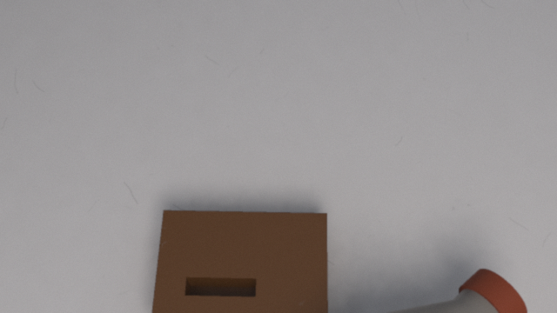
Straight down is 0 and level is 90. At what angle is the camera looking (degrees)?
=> 28
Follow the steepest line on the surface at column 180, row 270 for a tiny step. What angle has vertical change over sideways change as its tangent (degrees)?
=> 0
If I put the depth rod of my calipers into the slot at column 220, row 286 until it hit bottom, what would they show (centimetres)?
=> 1.6
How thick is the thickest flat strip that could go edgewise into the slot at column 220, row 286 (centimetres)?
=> 1.0
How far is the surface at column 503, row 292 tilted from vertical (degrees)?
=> 87
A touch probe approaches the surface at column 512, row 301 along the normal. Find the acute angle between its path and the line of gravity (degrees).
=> 24
